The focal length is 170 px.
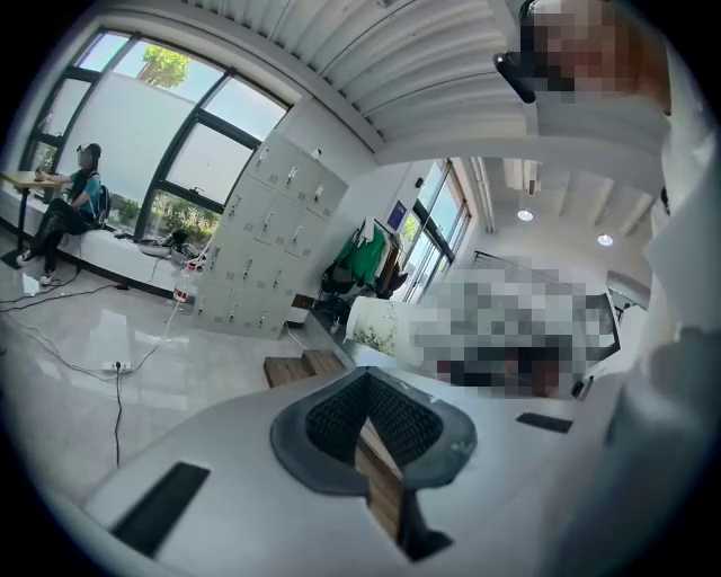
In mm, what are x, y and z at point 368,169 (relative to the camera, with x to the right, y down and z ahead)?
(82, -1699, 2188)

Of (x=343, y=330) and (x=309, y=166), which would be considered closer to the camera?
(x=309, y=166)

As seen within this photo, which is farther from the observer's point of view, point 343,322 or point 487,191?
point 487,191

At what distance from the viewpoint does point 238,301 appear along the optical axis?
137.3 centimetres

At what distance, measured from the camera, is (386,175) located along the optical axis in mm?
2417

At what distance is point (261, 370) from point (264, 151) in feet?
6.020

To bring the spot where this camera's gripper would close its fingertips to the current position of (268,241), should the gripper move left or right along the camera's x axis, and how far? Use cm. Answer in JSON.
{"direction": "left", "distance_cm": 85.5}

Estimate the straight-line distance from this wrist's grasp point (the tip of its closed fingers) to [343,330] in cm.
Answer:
210.8

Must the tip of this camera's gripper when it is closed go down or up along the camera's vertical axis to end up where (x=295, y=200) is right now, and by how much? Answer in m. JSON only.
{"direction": "up", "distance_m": 0.838}

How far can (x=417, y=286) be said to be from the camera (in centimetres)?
498.6

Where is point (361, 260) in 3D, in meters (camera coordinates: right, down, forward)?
(-0.030, -0.342, 2.282)

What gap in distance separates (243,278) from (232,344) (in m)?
0.628

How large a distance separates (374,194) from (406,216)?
2.901ft

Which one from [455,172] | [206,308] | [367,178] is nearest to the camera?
[206,308]

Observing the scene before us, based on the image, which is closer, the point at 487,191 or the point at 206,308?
the point at 206,308

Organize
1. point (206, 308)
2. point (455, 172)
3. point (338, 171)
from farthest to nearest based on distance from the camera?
point (455, 172) → point (338, 171) → point (206, 308)

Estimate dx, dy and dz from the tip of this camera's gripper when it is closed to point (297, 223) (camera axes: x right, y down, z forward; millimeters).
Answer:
(-623, -642, 1378)

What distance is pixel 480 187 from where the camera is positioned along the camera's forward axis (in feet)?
14.298

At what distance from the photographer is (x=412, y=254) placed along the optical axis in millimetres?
4238

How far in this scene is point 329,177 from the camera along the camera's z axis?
1492 mm

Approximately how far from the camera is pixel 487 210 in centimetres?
516.9

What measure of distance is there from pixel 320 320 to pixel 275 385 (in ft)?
3.704

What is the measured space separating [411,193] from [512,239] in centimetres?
587.7

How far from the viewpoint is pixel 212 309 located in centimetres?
123.0

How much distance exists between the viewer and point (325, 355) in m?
1.600

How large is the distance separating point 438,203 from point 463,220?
7.184 feet

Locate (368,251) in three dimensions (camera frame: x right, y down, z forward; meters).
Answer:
(0.077, -0.463, 2.265)
